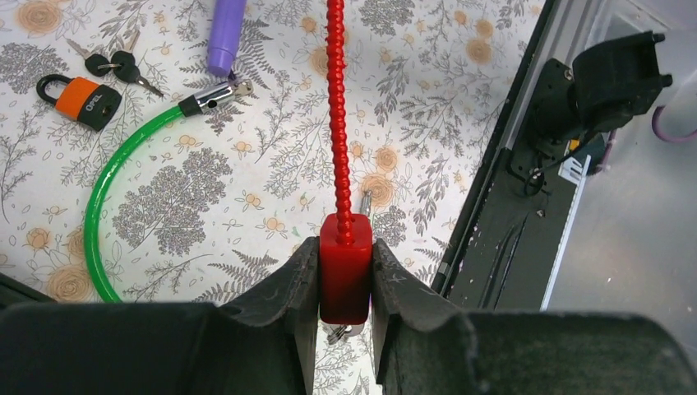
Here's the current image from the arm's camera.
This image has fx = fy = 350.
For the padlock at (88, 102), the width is 4.3 cm.
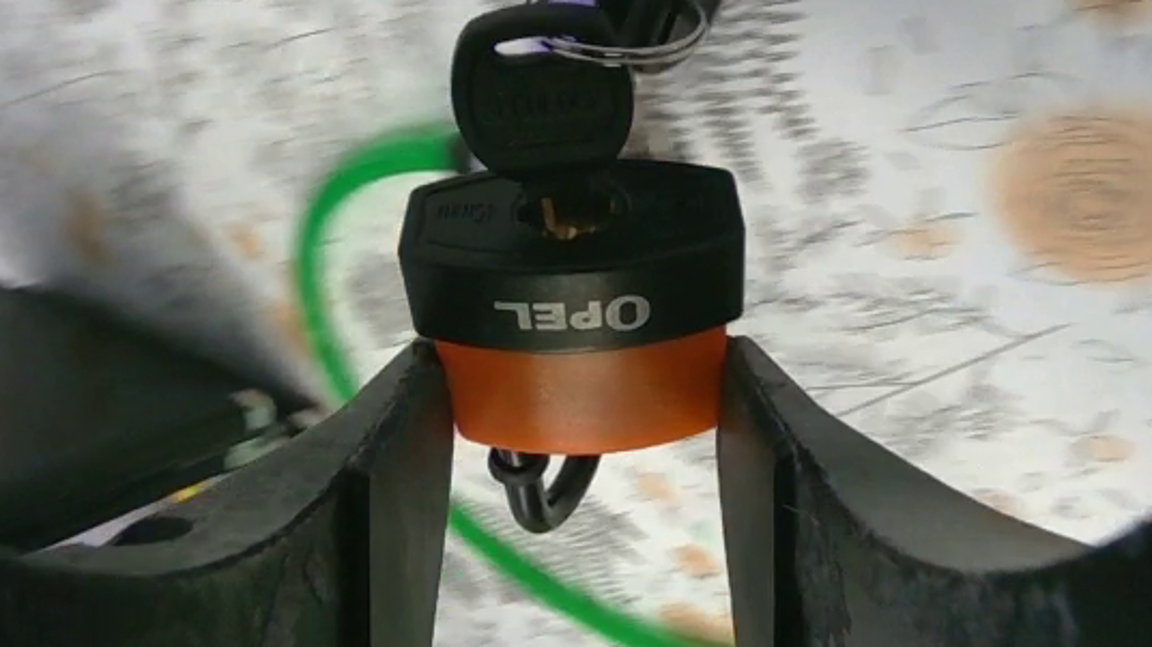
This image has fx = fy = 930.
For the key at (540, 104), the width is 2.2 cm.
